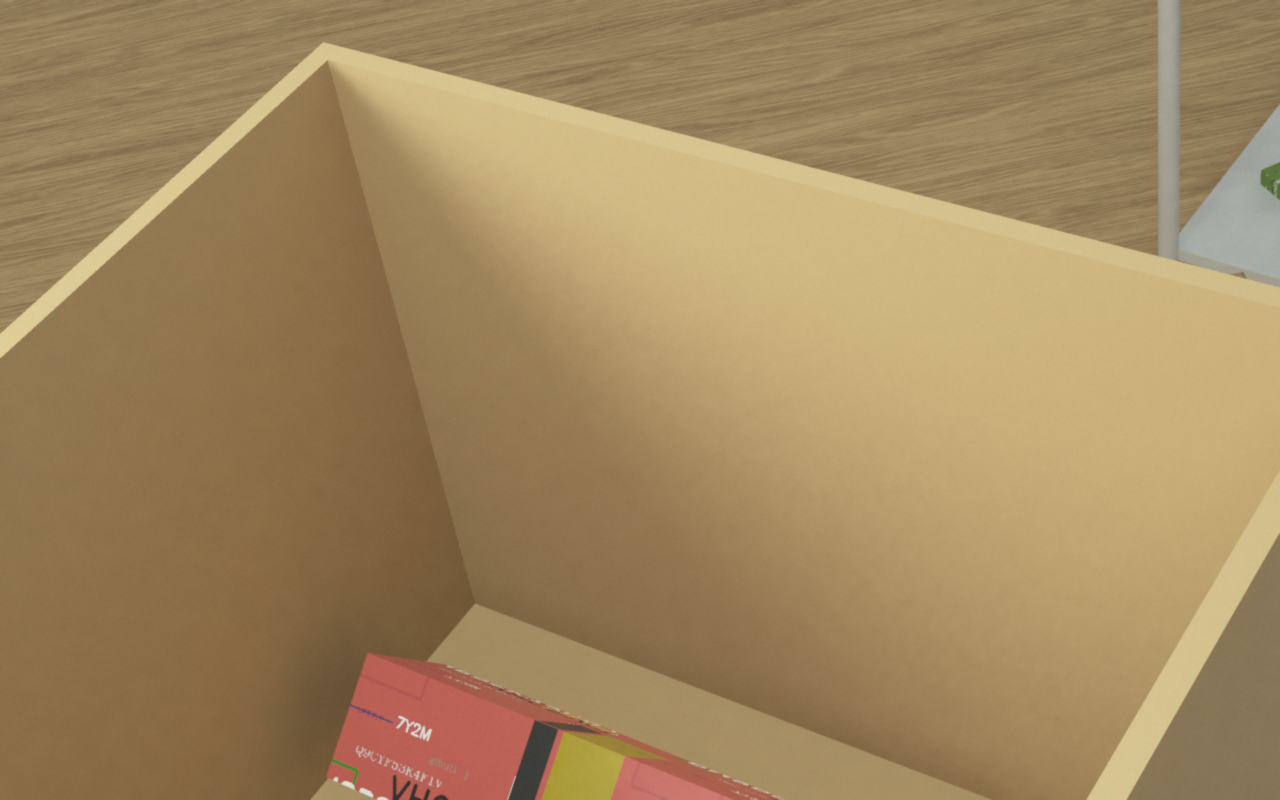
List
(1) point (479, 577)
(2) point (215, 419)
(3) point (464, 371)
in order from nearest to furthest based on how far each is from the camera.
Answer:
(2) point (215, 419), (3) point (464, 371), (1) point (479, 577)

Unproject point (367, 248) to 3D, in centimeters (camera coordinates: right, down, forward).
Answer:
(-7.8, -4.3, 71.1)

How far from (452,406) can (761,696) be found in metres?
0.130

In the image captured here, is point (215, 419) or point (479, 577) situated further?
point (479, 577)

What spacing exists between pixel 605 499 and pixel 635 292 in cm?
9.2

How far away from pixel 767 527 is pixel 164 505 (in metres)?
0.168

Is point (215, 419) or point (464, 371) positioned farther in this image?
point (464, 371)

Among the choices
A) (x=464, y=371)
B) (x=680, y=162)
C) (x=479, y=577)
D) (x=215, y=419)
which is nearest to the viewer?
(x=680, y=162)

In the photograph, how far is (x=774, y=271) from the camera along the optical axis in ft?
2.061

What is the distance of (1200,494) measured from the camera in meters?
0.596

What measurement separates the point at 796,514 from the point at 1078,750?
0.102 m

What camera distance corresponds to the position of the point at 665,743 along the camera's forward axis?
2.495 ft

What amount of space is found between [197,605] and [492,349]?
0.366ft

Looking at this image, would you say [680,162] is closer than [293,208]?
Yes

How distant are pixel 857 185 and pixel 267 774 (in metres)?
0.272

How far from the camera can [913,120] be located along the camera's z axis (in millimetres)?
2363

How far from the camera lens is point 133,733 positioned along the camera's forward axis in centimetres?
67.9

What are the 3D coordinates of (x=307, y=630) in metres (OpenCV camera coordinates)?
(-0.099, 0.069, 0.737)

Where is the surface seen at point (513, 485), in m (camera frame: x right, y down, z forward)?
(-0.039, 0.026, 0.758)

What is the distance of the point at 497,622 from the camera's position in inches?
31.81

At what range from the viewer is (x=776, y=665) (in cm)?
74.3

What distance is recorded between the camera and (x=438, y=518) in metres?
0.783

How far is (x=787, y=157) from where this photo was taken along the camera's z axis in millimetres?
2348
